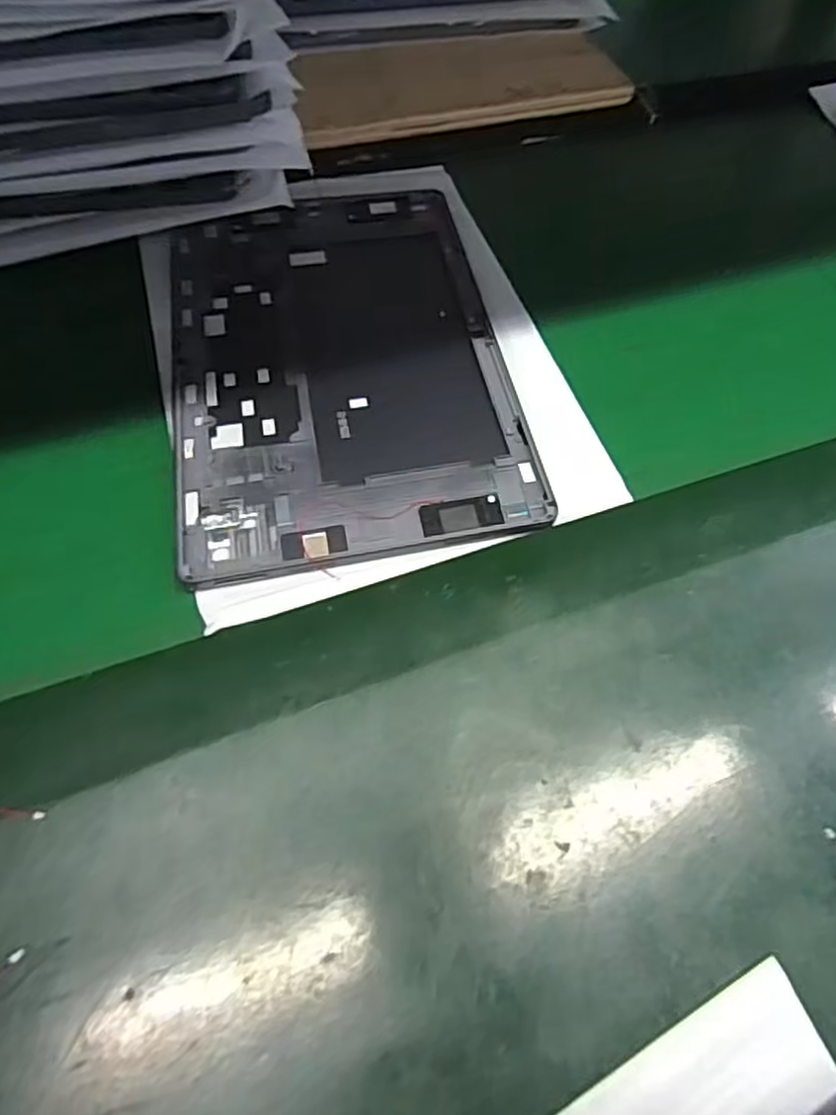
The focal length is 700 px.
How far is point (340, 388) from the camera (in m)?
0.371
